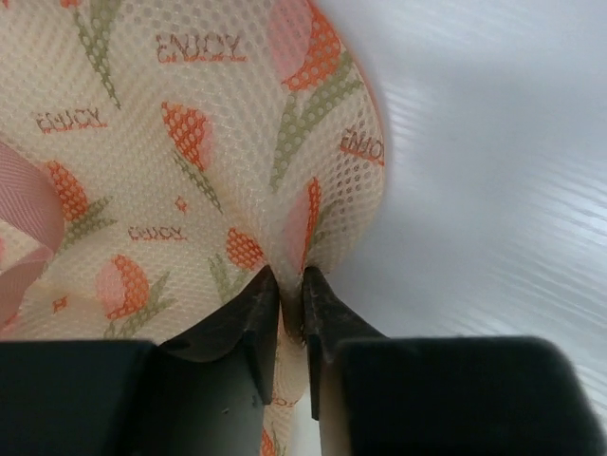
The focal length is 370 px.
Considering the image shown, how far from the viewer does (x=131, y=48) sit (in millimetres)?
123

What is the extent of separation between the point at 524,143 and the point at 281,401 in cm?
13.1

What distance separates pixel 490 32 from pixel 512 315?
0.095 meters

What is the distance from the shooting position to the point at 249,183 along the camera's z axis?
126mm

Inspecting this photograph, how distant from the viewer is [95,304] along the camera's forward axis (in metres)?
0.167

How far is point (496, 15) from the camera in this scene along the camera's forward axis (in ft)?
0.372

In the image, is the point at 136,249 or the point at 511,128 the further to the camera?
the point at 136,249

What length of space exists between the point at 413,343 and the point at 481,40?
11.8cm

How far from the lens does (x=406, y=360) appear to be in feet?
0.109

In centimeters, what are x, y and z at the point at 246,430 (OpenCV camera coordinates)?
(-1.2, 4.0, 7.4)

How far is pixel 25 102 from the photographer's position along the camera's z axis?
0.137m

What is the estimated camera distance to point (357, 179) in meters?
0.132

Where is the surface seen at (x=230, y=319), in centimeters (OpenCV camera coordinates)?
(-1.8, 2.1, 9.1)

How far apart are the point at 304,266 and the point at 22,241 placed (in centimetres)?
12.7

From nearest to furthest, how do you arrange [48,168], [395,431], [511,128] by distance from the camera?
[395,431] < [511,128] < [48,168]

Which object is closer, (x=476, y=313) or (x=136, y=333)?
(x=476, y=313)

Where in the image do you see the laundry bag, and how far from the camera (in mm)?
(190,142), 131 mm

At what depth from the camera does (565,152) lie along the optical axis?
4.54 inches
